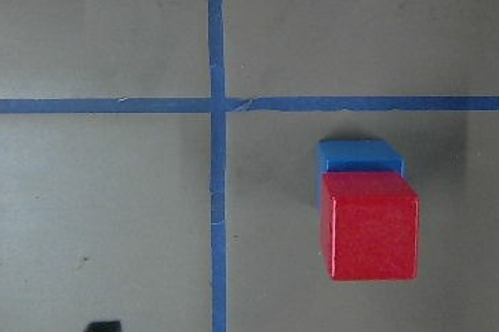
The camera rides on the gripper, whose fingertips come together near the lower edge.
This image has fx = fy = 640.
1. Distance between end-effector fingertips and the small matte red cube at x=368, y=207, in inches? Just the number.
7.7
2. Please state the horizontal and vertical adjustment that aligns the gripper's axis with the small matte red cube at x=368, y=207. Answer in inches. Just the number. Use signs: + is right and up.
[1.7, -0.9]
